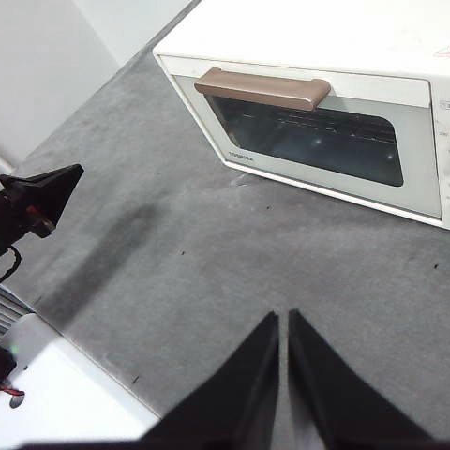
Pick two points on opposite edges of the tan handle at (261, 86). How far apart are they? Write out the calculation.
Real span ≈ 2.4 cm
Opposite edges: (260, 102), (263, 76)
Span in pixels = √((263 - 260)² + (102 - 76)²) = 26 px
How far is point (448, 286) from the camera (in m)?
0.40
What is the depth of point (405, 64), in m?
0.29
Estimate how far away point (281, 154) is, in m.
0.49
